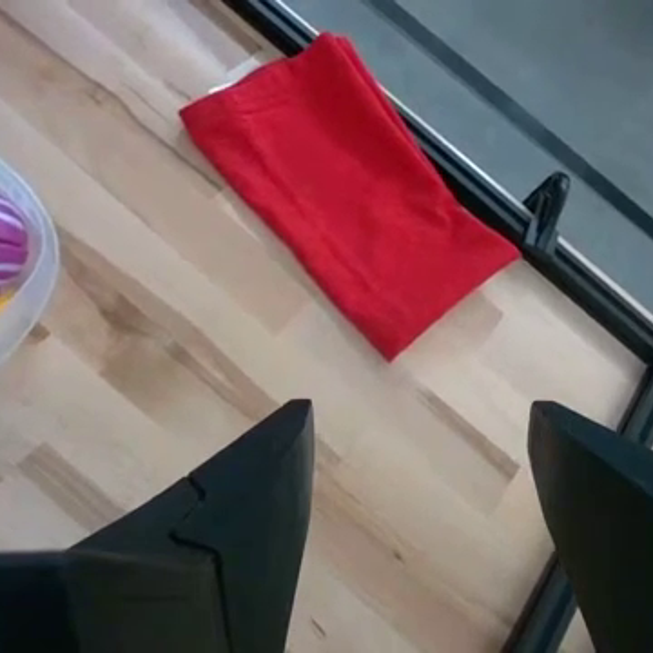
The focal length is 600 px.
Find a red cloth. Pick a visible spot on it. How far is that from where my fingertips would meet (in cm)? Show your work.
Where the fingertips would meet: pixel (439, 426), depth ≈ 10.9 cm
Red cloth: pixel (302, 136), depth ≈ 42.2 cm
Forward = object depth − fingertip depth = 42.2 − 10.9 = 31.3 cm
Right of the fingertips ≈ -6.7 cm
Down from the fingertips ≈ -15.3 cm
Total distance = √(forward² + right² + down²) = √(31.3² + (-6.7)² + (-15.3)²) = 35.5 cm
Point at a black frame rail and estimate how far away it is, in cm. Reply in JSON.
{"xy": [523, 220], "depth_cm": 44.8}
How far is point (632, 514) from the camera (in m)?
0.074
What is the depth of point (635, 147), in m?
1.947
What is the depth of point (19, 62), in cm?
39.4
